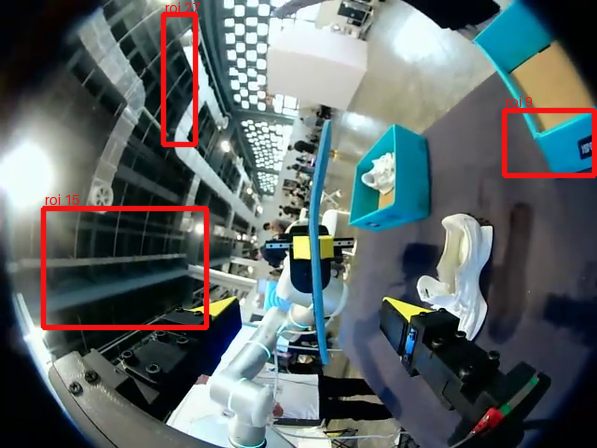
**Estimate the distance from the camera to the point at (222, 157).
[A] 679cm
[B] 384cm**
A

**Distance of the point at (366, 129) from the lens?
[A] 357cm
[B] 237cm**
A

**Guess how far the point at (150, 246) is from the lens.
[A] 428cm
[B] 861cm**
A

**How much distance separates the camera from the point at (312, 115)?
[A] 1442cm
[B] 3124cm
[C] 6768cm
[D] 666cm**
D

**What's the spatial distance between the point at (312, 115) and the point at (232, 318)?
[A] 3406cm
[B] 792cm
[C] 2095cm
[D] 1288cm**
B

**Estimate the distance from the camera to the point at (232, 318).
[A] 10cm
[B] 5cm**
A

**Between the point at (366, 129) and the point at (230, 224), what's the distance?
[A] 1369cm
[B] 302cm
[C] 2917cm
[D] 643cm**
D

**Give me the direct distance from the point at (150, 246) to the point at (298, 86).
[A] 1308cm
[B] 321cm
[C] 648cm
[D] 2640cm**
C

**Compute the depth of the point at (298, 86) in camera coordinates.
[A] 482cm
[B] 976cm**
A

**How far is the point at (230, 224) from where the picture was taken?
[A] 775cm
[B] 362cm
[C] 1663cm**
A

